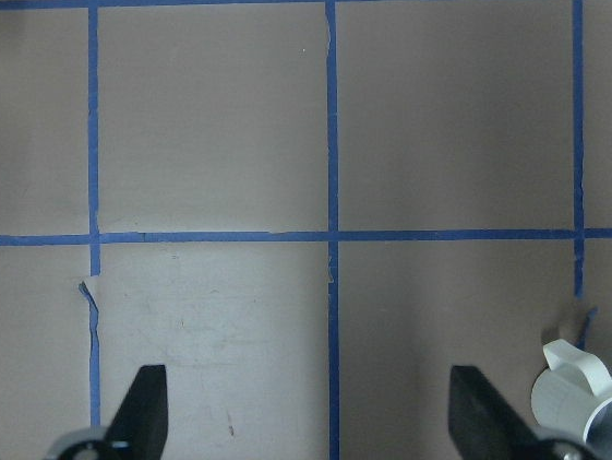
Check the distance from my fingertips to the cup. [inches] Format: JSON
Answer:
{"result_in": 15.3}
